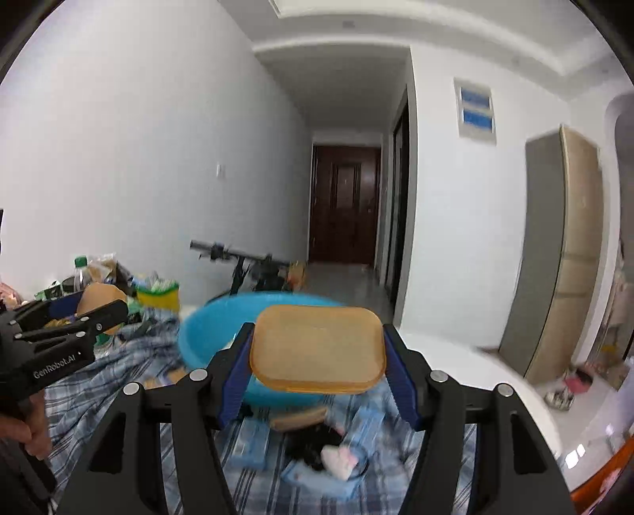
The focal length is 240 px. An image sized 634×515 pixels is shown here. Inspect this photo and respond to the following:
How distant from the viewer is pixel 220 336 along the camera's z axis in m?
0.47

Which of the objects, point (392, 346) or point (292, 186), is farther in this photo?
point (292, 186)

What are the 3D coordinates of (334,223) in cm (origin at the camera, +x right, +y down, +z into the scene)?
(32.8, -74.4, 431.5)

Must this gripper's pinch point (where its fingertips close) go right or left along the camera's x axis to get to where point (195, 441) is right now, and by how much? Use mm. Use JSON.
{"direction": "left", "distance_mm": 33}

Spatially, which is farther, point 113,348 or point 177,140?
point 177,140

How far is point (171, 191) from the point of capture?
3.276 feet

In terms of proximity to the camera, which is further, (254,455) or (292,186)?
(292,186)

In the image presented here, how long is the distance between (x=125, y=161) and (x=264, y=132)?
1.58m

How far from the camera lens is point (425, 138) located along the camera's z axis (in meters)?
1.36

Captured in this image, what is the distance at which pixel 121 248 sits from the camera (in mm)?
739

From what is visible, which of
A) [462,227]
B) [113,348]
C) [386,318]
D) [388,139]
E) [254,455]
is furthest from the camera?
[388,139]

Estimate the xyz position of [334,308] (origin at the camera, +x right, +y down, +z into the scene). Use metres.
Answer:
(0.009, 0.021, 0.114)

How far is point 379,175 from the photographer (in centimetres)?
396.2

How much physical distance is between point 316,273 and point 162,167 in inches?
122.29

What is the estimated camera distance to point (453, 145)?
1327 mm

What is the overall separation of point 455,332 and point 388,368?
191.6 cm

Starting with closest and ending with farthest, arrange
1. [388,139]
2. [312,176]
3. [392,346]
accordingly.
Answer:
[392,346], [388,139], [312,176]

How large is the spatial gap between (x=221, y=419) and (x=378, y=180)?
435.5 centimetres

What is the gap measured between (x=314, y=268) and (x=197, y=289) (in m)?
2.94

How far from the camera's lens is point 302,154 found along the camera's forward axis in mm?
3458

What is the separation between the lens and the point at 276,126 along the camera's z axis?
2258 mm

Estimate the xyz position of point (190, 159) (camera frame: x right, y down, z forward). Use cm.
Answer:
(-67.0, -56.1, 109.1)

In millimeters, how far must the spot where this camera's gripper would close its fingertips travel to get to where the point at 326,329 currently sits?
23

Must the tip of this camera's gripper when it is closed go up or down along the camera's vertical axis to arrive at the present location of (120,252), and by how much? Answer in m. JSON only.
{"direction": "up", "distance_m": 0.087}

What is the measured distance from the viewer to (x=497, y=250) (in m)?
1.42

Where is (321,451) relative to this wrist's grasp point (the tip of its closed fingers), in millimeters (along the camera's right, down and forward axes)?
(6, 191, 104)
